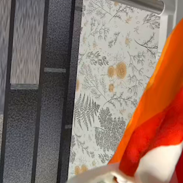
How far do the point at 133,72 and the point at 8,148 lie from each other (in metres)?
0.42

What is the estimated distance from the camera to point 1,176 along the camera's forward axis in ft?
2.50

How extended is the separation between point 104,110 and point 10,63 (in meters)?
0.28

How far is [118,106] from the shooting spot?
0.62m

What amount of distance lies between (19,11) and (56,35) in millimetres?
125

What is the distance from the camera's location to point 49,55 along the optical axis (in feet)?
2.55

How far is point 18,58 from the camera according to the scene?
2.390 feet

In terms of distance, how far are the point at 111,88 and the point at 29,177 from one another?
0.38 meters

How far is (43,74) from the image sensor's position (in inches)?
30.62

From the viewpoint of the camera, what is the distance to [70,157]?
2.666ft

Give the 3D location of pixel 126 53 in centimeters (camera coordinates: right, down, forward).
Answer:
(8.5, -8.4, 59.0)

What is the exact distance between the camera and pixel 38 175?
829mm

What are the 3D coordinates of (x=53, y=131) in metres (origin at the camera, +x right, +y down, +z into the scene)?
(-0.114, 0.115, 0.828)

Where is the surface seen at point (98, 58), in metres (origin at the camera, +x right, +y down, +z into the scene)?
(0.023, -0.085, 0.684)

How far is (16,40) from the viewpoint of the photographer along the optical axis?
71.7cm

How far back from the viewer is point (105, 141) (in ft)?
2.16

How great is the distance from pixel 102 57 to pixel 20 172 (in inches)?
15.89
